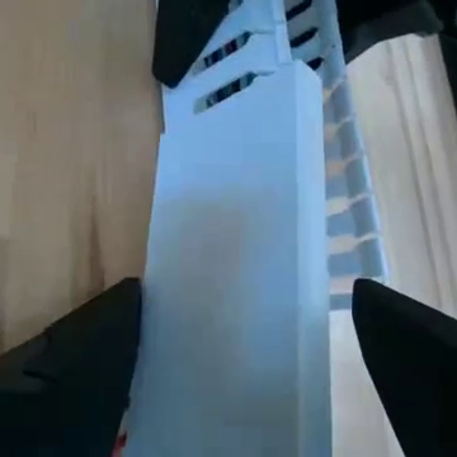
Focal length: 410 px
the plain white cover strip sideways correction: Left: 0.6 cm.
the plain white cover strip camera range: 9.8 cm.
